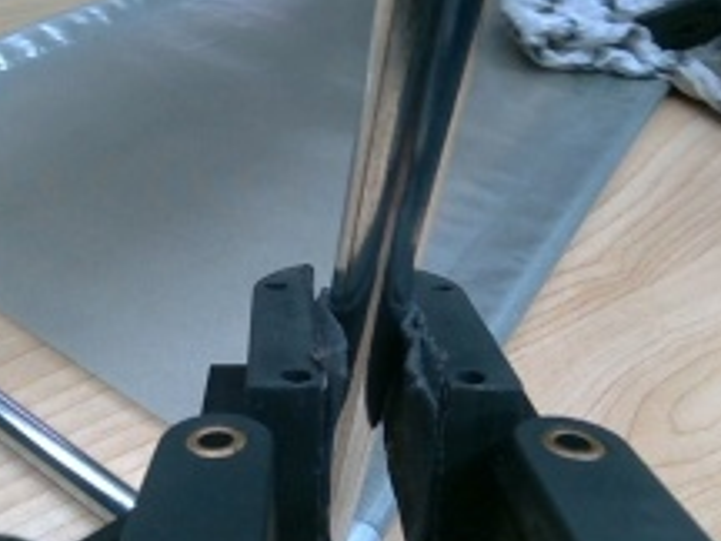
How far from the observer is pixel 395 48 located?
0.073 m

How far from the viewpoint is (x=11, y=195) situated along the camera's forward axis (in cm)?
25.0

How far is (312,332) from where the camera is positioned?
0.292ft

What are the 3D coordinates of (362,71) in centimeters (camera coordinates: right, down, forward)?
(0.0, -9.9, 36.5)

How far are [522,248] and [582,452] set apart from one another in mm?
207

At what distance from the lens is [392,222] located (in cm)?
8.5

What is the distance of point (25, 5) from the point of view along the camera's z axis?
36.8cm

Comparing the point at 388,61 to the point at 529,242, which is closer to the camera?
the point at 388,61

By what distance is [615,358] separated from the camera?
240 millimetres

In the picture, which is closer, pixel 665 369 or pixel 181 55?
pixel 665 369

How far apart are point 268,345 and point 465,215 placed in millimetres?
208

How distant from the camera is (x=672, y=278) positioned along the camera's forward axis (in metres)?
0.277

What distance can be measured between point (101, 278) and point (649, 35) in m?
0.313

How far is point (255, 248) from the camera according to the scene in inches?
9.85

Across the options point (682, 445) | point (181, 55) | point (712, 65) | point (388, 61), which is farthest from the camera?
point (712, 65)

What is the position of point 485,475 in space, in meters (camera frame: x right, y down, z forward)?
(0.013, 0.022, 0.079)

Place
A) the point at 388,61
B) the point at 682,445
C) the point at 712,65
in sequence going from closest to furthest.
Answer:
1. the point at 388,61
2. the point at 682,445
3. the point at 712,65

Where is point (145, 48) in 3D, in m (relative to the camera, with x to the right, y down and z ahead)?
(-0.107, -0.110, 0.350)

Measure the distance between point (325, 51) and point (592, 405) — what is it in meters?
0.233

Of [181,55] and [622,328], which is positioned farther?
[181,55]

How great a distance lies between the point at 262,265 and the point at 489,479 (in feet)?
0.567

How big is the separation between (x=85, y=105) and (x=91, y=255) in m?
0.099

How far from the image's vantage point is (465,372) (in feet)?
0.264
